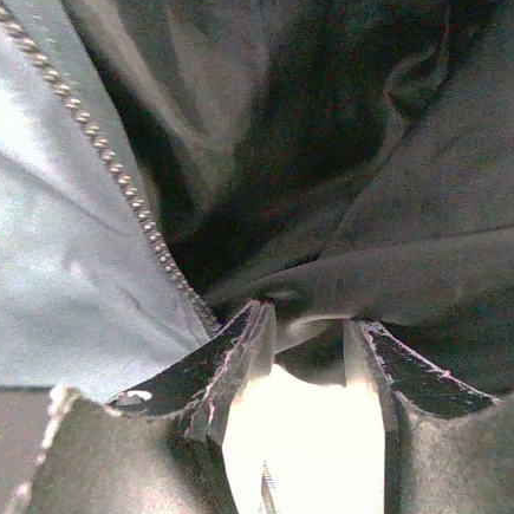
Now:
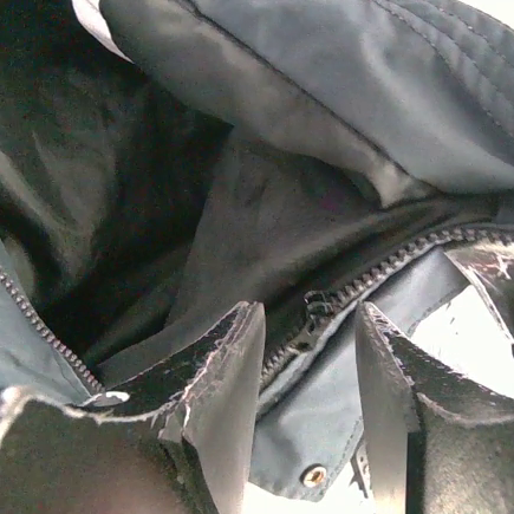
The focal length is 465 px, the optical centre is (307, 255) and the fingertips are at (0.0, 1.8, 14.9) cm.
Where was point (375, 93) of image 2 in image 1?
out of view
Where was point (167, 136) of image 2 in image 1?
[337, 29]
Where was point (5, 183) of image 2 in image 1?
[135, 75]
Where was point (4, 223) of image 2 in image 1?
[132, 130]
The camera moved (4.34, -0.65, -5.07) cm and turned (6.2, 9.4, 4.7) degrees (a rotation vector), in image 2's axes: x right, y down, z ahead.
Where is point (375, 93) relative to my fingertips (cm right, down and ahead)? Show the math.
Same point in image 1: out of view, so can't triangulate
Estimated depth: about 13.1 cm
Right of the camera = (x - centre x) * depth / focal length = (375 - 307) * 13.1 / 465 = 1.9 cm
Down from the camera = (y - centre y) * depth / focal length = (93 - 255) * 13.1 / 465 = -4.6 cm
Offset = (right, down, depth) - fingertips = (1.9, -4.6, 13.1) - (0.0, 1.8, 14.9) = (1.9, -6.4, -1.8) cm
Between the fingers? no
